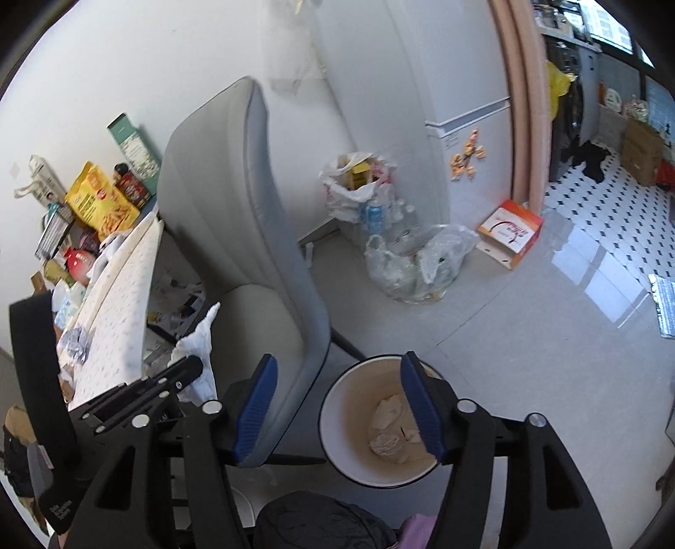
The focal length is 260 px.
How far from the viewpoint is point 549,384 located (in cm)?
59.5

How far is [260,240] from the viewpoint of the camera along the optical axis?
12.87 inches

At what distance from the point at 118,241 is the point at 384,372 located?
2.263 ft

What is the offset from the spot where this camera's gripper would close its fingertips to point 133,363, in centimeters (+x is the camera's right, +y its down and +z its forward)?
(-25.3, 5.4, 10.7)

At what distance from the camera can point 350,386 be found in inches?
19.10

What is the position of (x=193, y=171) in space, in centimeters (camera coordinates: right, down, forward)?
(-32.5, -26.8, 47.6)

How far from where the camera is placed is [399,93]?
577mm

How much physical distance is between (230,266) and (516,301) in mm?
970

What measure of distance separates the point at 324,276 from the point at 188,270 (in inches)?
25.23

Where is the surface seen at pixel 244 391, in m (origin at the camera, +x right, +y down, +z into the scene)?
(-0.035, 0.038, 0.087)

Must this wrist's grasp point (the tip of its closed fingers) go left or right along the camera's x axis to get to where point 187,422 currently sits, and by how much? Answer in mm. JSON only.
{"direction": "left", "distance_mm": 49}

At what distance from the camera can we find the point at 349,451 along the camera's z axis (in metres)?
0.462

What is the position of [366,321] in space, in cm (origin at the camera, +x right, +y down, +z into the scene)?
(11.1, 12.1, 98.5)

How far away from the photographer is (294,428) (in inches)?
32.16

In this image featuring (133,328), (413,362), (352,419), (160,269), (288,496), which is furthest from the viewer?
(160,269)

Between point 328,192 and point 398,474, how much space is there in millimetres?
957

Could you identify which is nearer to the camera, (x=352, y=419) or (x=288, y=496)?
(x=288, y=496)

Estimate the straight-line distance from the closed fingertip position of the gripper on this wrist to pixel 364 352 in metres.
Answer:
0.816

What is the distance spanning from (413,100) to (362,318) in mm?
784

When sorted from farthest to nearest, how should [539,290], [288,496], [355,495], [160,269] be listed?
[160,269]
[539,290]
[355,495]
[288,496]

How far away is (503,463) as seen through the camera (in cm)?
52.5

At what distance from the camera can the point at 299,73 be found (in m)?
0.727

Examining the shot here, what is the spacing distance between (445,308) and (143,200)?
118.1cm

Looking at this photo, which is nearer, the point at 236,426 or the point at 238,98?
the point at 236,426

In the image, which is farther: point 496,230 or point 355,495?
point 496,230

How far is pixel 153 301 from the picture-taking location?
101.4cm

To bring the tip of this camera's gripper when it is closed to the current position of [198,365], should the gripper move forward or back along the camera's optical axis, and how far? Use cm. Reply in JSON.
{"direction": "forward", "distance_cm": 5.5}
